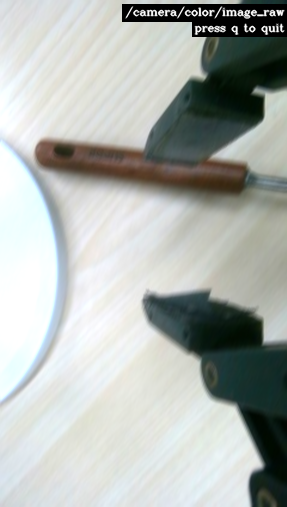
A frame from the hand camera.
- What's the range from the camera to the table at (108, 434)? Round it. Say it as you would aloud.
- Sixteen centimetres.
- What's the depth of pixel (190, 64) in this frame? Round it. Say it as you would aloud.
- Sixteen centimetres.
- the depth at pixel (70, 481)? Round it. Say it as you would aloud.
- Seventeen centimetres.
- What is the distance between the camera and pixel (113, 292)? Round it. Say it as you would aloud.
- Seventeen centimetres.
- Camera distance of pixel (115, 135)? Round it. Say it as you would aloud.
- Seventeen centimetres.
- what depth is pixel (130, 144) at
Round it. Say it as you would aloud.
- Seventeen centimetres.
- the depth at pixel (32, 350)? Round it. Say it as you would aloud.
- Sixteen centimetres.
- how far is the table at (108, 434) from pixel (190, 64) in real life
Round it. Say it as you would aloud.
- Twenty-four centimetres.
